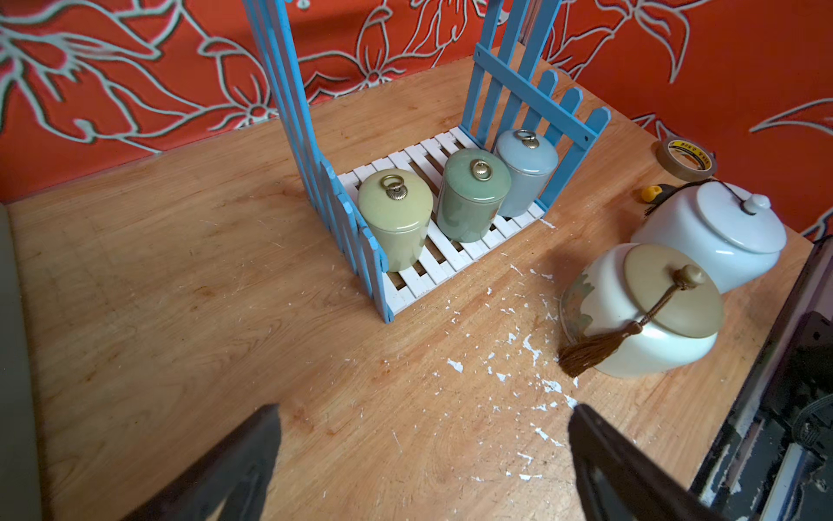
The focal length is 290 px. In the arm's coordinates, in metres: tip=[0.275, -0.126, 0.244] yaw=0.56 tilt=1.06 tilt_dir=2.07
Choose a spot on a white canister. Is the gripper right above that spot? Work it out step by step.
White canister: at (620, 286)
Spot straight below the gripper: (396, 445)
Gap right in the image ~ 0.217 m
Gap up in the image ~ 0.125 m
Image right, in the arm's axes = (cos(yaw), sin(yaw)) = (cos(0.56), sin(0.56)) = (0.847, 0.531)
Image up, in the arm's axes = (-sin(yaw), cos(yaw)) = (-0.531, 0.847)
Move = gap right * image right + gap up * image up = 0.217 * (0.847, 0.531) + 0.125 * (-0.531, 0.847) = (0.117, 0.221) m
New position = tip + move = (0.275, -0.126) + (0.117, 0.221) = (0.392, 0.095) m
Distance to move = sqrt(0.117**2 + 0.221**2) = 0.250 m
Lined up (within 0.02 m)? 0.250 >= 0.02, so no
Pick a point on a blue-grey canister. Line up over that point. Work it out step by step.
Blue-grey canister: at (525, 149)
Spot straight below the gripper: (396, 445)
Gap right in the image ~ 0.142 m
Gap up in the image ~ 0.287 m
Image right, in the arm's axes = (cos(yaw), sin(yaw)) = (cos(0.56), sin(0.56)) = (0.847, 0.531)
Image up, in the arm's axes = (-sin(yaw), cos(yaw)) = (-0.531, 0.847)
Move = gap right * image right + gap up * image up = 0.142 * (0.847, 0.531) + 0.287 * (-0.531, 0.847) = (-0.032, 0.318) m
New position = tip + move = (0.275, -0.126) + (-0.032, 0.318) = (0.243, 0.192) m
Distance to move = sqrt((-0.032)**2 + 0.318**2) = 0.320 m
Lined up before the move (within 0.02 m)? 0.320 >= 0.02, so no
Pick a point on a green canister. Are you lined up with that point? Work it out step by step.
Green canister: at (475, 178)
Spot straight below the gripper: (396, 445)
Gap right in the image ~ 0.074 m
Gap up in the image ~ 0.235 m
Image right, in the arm's axes = (cos(yaw), sin(yaw)) = (cos(0.56), sin(0.56)) = (0.847, 0.531)
Image up, in the arm's axes = (-sin(yaw), cos(yaw)) = (-0.531, 0.847)
Move = gap right * image right + gap up * image up = 0.074 * (0.847, 0.531) + 0.235 * (-0.531, 0.847) = (-0.062, 0.238) m
New position = tip + move = (0.275, -0.126) + (-0.062, 0.238) = (0.213, 0.112) m
Distance to move = sqrt((-0.062)**2 + 0.238**2) = 0.246 m
Lined up (within 0.02 m)? 0.246 >= 0.02, so no
